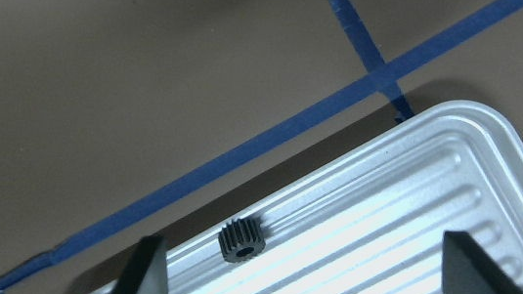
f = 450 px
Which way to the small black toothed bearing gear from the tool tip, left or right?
left
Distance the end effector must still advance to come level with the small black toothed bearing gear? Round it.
6 centimeters
